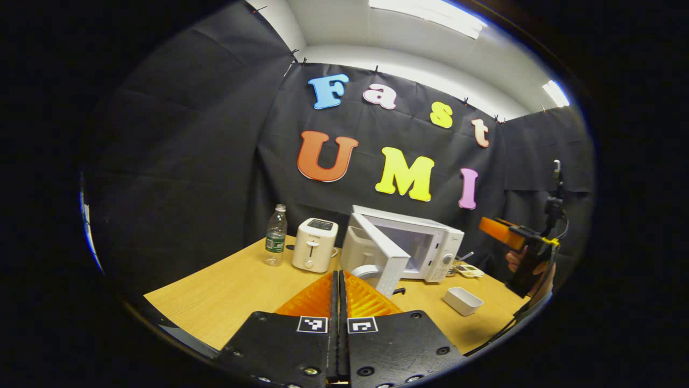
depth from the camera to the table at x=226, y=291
0.261 meters
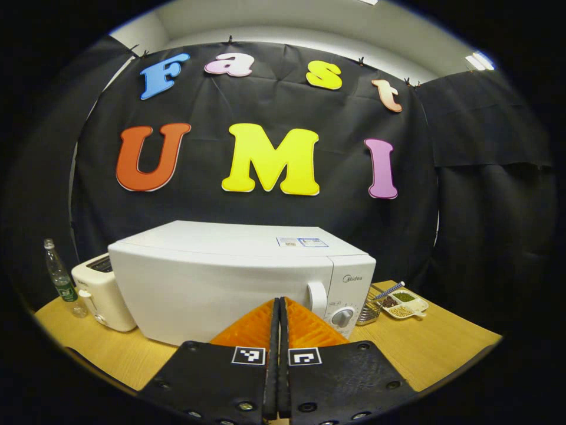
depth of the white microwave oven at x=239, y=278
0.199 meters
